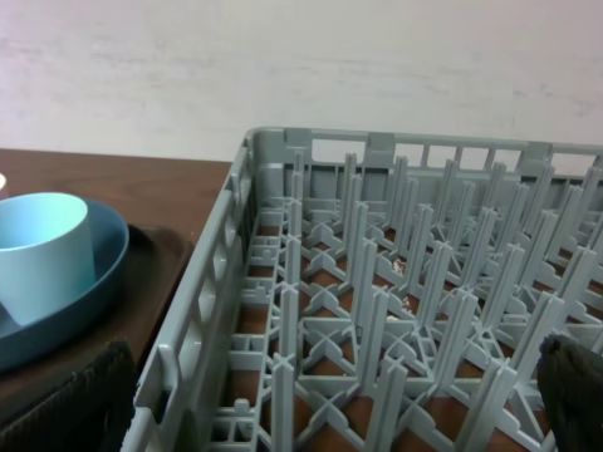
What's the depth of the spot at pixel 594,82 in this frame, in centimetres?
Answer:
52.1 centimetres
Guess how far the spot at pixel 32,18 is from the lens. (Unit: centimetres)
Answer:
53.8 centimetres
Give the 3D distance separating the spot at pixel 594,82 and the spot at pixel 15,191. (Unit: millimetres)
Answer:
761 millimetres
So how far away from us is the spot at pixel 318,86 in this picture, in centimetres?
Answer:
55.5 centimetres
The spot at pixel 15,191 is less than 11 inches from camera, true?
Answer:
No
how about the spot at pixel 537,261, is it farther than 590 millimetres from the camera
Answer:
No
